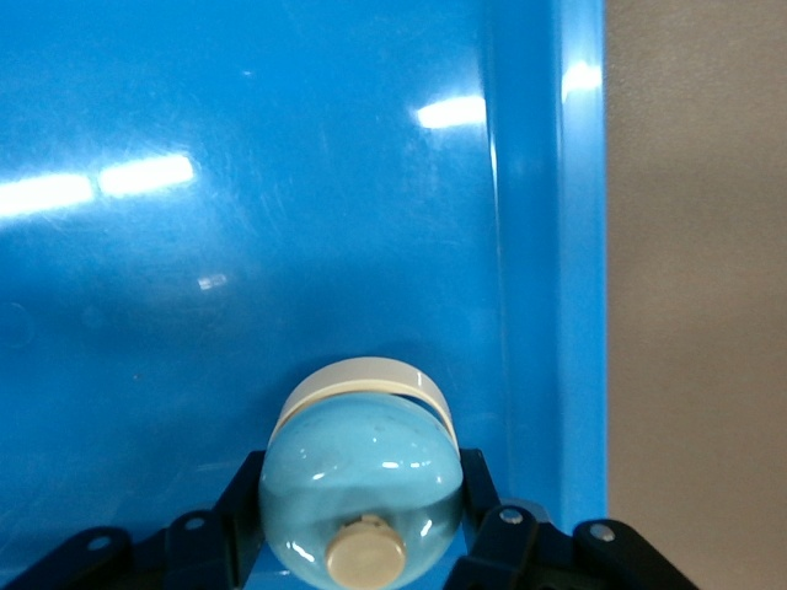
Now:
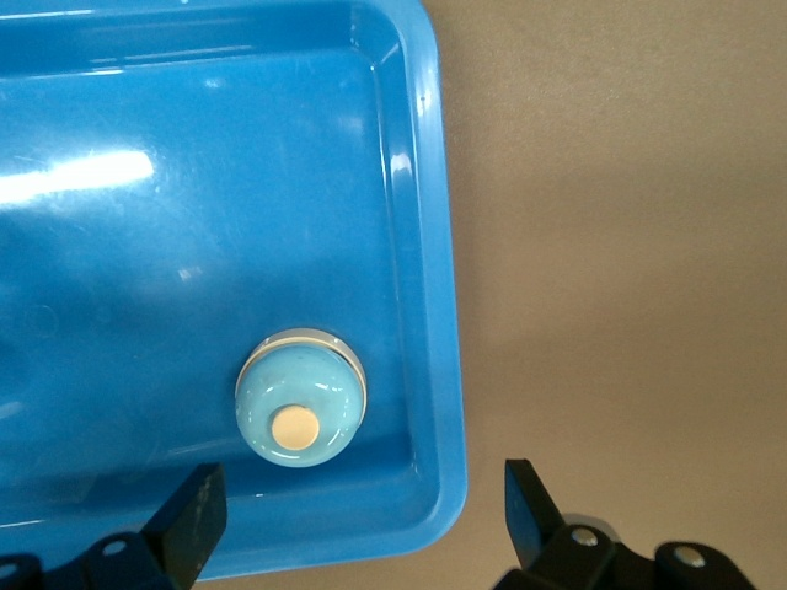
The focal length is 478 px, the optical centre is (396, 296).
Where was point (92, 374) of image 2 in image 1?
[79, 399]
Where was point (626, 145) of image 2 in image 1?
out of view
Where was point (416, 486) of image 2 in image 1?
hidden
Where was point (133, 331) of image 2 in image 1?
[134, 342]
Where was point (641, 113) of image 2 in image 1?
out of view
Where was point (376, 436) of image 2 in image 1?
hidden
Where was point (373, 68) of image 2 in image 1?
out of view
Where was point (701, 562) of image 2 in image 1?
on the gripper
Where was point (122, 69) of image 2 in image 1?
out of view
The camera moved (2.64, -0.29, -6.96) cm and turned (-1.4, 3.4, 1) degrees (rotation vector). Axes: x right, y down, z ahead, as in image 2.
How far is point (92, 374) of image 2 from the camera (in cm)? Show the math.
Same point in image 1: (79, 399)
Lens distortion: small
Without the rotation = (79, 399) rotated by (1.4, -3.4, -1) degrees = (40, 397)
Shift in x = 40 − 92 = -52 px
Pixels from centre = 40 − 396 = -356 px
Depth = (focal length × move right − pixels from centre × move ahead) ÷ shift = (478 × 2.64 − (-356) × (-6.96)) ÷ (-52) = (1261.92 − 2477.76) ÷ (-52) = -1215.84 ÷ (-52) = 23.4 cm
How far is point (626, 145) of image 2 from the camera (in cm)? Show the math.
Same point in image 1: out of view, so can't triangulate
Depth by eye ≈ 23.1 cm
